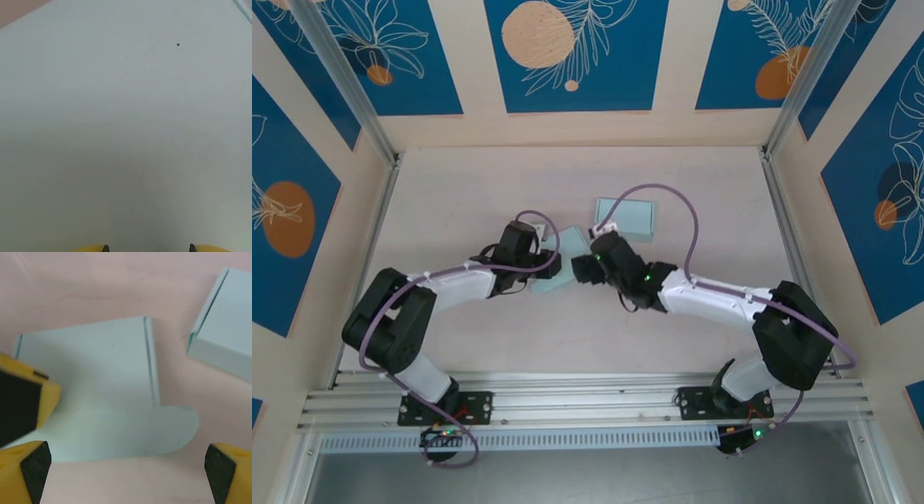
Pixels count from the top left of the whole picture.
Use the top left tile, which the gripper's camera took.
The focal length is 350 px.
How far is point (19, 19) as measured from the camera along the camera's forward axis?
107 mm

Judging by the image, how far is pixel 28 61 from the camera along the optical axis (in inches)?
4.12

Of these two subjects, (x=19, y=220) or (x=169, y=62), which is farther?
(x=169, y=62)

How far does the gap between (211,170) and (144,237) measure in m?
0.032

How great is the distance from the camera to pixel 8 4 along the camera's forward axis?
0.146 m

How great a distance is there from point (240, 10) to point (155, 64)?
0.045 m

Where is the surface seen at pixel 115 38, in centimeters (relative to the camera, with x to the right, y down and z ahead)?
(-0.3, -2.9, 11.4)

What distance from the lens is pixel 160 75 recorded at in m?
0.116

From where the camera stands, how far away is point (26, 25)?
10.7cm

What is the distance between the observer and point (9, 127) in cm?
9.9

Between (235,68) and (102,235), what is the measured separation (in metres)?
0.076

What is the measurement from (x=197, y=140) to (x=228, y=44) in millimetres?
40

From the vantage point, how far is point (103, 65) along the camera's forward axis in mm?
111

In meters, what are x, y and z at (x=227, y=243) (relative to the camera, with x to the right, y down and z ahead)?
(0.033, 0.038, 0.110)

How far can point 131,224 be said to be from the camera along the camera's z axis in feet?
0.336

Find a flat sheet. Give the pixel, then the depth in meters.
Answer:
(124,144), 0.107 meters

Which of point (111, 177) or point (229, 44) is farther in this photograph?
point (229, 44)
